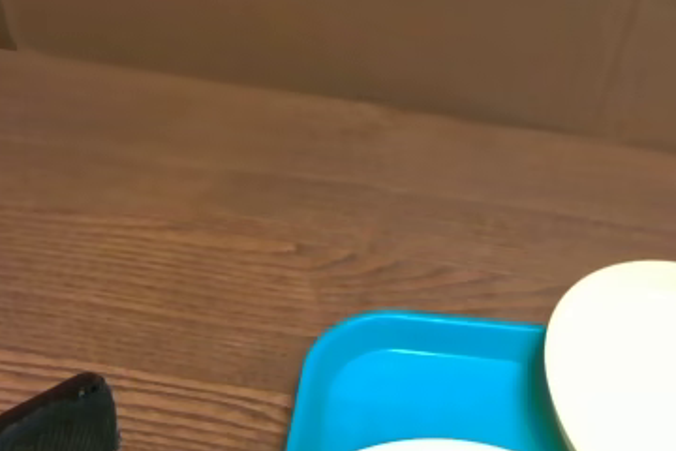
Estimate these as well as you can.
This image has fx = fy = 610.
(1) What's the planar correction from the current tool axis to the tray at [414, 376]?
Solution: right 0.2 centimetres, down 15.2 centimetres
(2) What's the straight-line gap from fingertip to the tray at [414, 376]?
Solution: 22.8 centimetres
